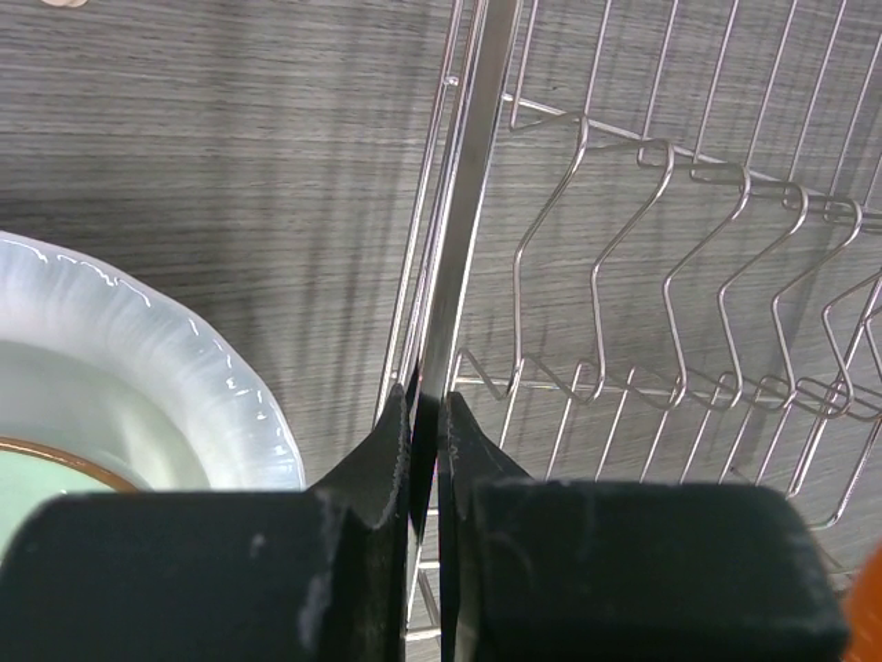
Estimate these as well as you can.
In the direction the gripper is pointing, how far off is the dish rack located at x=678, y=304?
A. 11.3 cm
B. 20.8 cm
A
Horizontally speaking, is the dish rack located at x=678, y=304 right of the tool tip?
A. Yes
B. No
A
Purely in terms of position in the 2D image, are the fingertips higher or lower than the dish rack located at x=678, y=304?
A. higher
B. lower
B
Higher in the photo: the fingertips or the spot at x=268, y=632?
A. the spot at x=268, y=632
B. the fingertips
B
